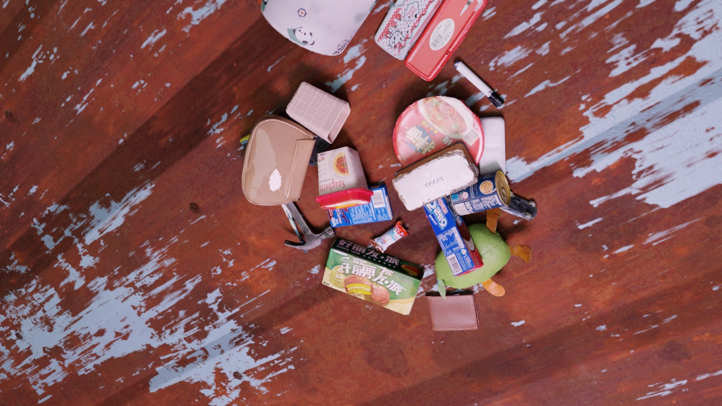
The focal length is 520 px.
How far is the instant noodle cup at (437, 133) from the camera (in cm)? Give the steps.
Endpoints: (393, 132), (483, 132)
Real size ≈ 19.3 cm
Size in the image = 483 - 393 = 90 px
Depth = focal length × real size / size in the image = 520 × 19.3 / 90 = 111.5 cm
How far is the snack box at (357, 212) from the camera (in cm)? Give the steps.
Endpoints: (327, 214), (389, 200)
Real size ≈ 15.4 cm
Size in the image = √((389 - 327)² + (214 - 200)²) = 64 px
Depth = focal length × real size / size in the image = 520 × 15.4 / 64 = 125.1 cm
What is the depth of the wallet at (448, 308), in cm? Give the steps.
Endpoints: (429, 311), (477, 311)
Real size ≈ 12.0 cm
Size in the image = 477 - 429 = 48 px
Depth = focal length × real size / size in the image = 520 × 12.0 / 48 = 130.0 cm
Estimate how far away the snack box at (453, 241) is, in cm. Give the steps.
Endpoints: (436, 199), (470, 272)
Real size ≈ 17.7 cm
Size in the image = √((470 - 436)² + (272 - 199)²) = 81 px
Depth = focal length × real size / size in the image = 520 × 17.7 / 81 = 113.6 cm
